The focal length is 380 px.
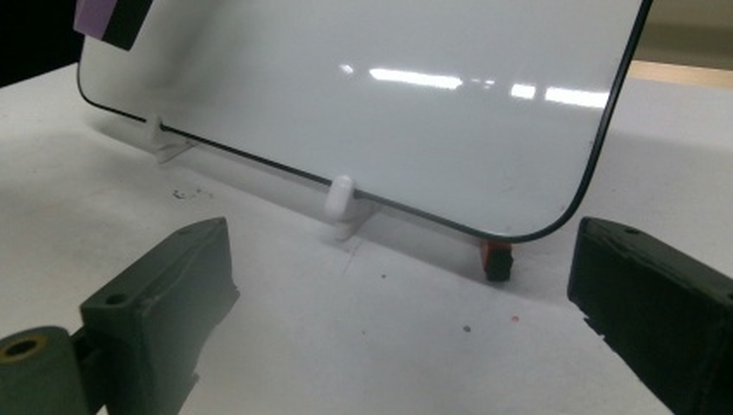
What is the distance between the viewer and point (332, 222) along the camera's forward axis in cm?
21.9

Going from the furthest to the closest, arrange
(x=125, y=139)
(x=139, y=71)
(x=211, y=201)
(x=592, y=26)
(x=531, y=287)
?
1. (x=125, y=139)
2. (x=139, y=71)
3. (x=211, y=201)
4. (x=531, y=287)
5. (x=592, y=26)

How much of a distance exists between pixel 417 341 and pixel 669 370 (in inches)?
3.98

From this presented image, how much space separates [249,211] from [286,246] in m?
0.041

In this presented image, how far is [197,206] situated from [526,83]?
0.657 feet

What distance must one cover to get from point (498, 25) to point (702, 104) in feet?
0.758

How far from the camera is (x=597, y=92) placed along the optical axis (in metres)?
0.147

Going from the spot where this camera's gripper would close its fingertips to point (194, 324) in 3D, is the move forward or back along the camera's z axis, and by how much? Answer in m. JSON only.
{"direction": "back", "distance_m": 0.037}

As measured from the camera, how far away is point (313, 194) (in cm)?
23.9

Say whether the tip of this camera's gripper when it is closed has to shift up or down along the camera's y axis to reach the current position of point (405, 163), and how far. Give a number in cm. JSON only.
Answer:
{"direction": "up", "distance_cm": 3.0}

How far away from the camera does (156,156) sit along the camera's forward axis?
11.20 inches

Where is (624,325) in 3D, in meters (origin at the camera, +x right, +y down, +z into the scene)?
(0.054, 0.024, 0.077)

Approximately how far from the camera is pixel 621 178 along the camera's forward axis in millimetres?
228

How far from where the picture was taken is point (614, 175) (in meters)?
0.231

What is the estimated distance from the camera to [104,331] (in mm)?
60

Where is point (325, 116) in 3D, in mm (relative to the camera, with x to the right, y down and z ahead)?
(-21, -50, 204)

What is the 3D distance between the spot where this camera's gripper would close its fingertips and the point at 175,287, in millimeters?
62

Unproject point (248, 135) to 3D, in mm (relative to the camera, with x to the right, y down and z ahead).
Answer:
(-72, -45, 230)

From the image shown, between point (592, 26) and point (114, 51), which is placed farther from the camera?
point (114, 51)

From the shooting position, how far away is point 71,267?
0.683 ft

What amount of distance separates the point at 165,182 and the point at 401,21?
0.629 feet

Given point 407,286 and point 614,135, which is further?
point 614,135

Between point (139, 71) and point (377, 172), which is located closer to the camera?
point (377, 172)

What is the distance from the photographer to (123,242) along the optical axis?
0.220 meters

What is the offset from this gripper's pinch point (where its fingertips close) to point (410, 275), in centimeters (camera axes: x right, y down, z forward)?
(1.4, 2.5, 7.3)

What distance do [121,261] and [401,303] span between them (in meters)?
0.158

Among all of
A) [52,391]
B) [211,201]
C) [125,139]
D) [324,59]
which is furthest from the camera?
[125,139]
